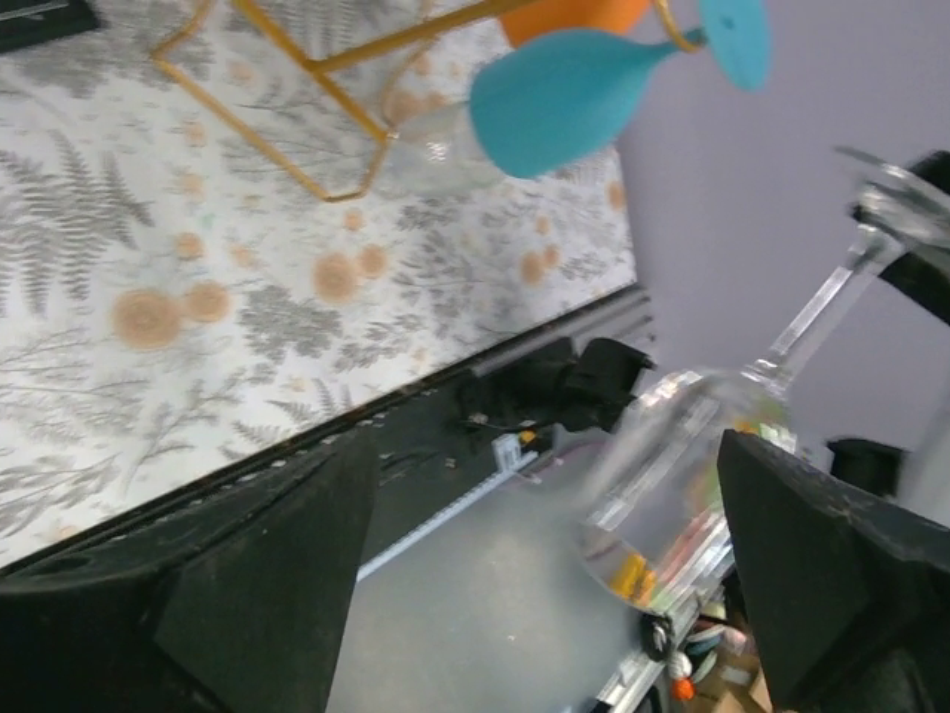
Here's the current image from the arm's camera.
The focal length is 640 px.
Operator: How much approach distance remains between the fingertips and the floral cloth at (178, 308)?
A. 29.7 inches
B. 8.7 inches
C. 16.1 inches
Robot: B
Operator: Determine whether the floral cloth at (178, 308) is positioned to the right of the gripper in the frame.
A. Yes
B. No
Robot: B
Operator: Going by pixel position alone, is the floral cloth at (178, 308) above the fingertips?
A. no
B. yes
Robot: B
